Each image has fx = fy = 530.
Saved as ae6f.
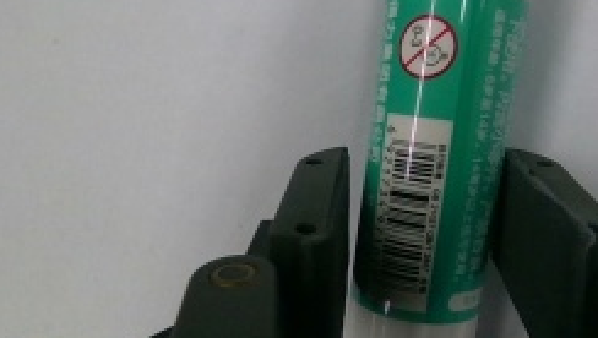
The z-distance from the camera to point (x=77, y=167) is 15.8 cm.
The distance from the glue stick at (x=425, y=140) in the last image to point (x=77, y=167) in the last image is 10.8 cm.
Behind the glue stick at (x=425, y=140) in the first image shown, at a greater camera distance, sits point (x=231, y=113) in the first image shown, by 4.7 cm.
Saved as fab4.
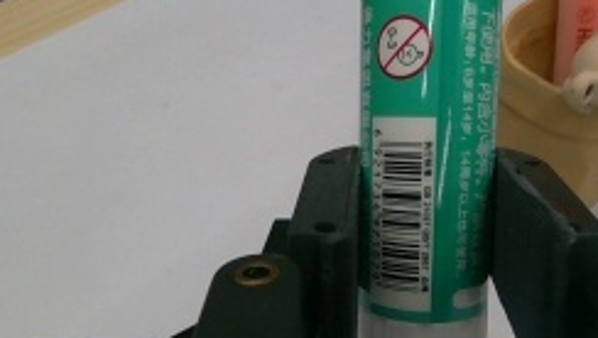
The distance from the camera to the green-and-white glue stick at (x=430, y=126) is 8.2 cm.
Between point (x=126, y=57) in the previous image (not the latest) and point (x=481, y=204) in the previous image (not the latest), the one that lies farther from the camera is point (x=126, y=57) in the previous image (not the latest).
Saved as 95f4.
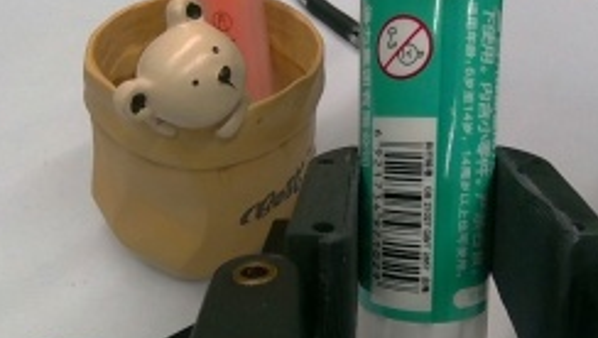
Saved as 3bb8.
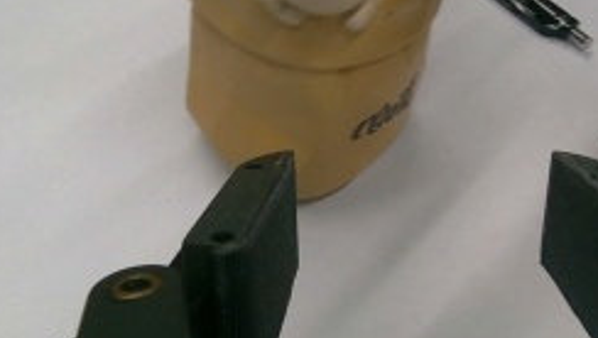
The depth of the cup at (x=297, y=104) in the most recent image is 15.1 cm.
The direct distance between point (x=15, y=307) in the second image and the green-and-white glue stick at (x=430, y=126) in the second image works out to 23.3 cm.
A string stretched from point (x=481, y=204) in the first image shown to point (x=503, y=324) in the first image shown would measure 3.9 cm.
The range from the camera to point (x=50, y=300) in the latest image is 16.9 cm.
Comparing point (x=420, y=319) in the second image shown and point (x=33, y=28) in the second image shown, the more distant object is point (x=33, y=28) in the second image shown.
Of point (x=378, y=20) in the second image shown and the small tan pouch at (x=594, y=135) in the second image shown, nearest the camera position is point (x=378, y=20) in the second image shown.
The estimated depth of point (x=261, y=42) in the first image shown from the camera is 12.9 cm.
